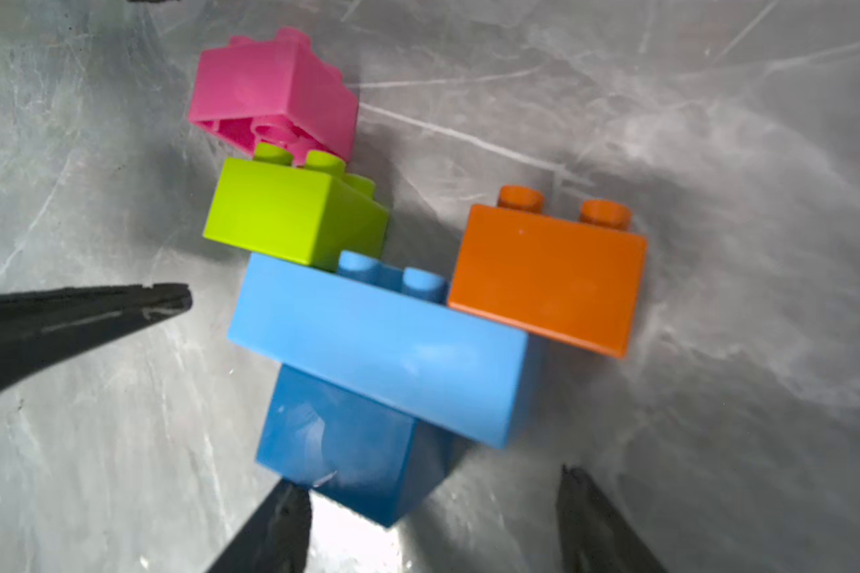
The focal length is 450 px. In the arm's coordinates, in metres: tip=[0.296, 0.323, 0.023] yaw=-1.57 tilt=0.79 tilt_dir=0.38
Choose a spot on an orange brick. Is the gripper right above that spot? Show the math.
Orange brick: at (544, 274)
Spot straight below the gripper: (424, 495)
Error right in the image ≈ 0.029 m
Error up in the image ≈ 0.039 m
Image right, in the arm's axes = (cos(yaw), sin(yaw)) = (cos(-1.57), sin(-1.57)) = (0.001, -1.000)
Image up, in the arm's axes = (-sin(yaw), cos(yaw)) = (1.000, 0.001)
Move = error right × image right + error up × image up = 0.029 × (0.001, -1.000) + 0.039 × (1.000, 0.001) = (0.039, -0.029) m
Target = tip + move = (0.296, 0.323) + (0.039, -0.029) = (0.335, 0.294) m
Distance to move = √(0.039² + (-0.029)²) = 0.049 m
Lined up (within 0.02 m)? 0.049 ≥ 0.02, so no
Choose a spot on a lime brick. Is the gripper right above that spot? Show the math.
Lime brick: at (305, 213)
Spot straight below the gripper: (424, 495)
Error right in the image ≈ -0.017 m
Error up in the image ≈ 0.053 m
Image right, in the arm's axes = (cos(yaw), sin(yaw)) = (cos(-1.57), sin(-1.57)) = (0.001, -1.000)
Image up, in the arm's axes = (-sin(yaw), cos(yaw)) = (1.000, 0.001)
Move = error right × image right + error up × image up = -0.017 × (0.001, -1.000) + 0.053 × (1.000, 0.001) = (0.053, 0.017) m
Target = tip + move = (0.296, 0.323) + (0.053, 0.017) = (0.349, 0.340) m
Distance to move = √(0.053² + 0.017²) = 0.056 m
Lined up (within 0.02 m)? 0.056 ≥ 0.02, so no
